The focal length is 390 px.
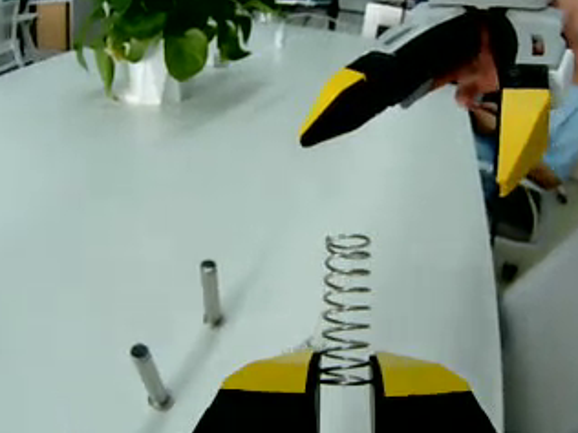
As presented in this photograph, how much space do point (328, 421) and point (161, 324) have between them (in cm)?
14.3

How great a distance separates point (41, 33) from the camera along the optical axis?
3.58 m

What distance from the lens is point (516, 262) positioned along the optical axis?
160.4cm

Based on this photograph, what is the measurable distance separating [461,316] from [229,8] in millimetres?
563

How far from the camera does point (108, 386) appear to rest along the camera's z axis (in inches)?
9.08

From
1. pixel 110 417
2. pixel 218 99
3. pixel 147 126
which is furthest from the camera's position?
pixel 218 99

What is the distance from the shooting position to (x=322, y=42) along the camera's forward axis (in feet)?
4.31

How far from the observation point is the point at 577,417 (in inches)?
7.49

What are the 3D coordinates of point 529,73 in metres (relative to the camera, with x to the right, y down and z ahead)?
(0.109, -0.065, 0.144)

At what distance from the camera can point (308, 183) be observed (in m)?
0.47

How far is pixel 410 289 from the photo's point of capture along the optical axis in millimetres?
335

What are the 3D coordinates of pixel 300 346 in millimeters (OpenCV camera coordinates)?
(7, 97, 278)

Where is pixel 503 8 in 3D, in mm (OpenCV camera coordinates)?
(122, -120, 175)

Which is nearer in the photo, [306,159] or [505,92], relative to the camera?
[505,92]

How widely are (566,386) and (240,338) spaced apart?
251 mm

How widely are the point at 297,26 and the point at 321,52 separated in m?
0.58

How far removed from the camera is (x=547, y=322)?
260 millimetres

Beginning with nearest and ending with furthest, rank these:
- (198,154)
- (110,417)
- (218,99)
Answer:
(110,417), (198,154), (218,99)

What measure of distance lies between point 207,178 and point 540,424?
43.0 cm

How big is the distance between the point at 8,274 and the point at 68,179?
0.557 ft

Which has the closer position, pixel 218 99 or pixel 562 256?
pixel 562 256

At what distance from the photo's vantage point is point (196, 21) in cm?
54.1
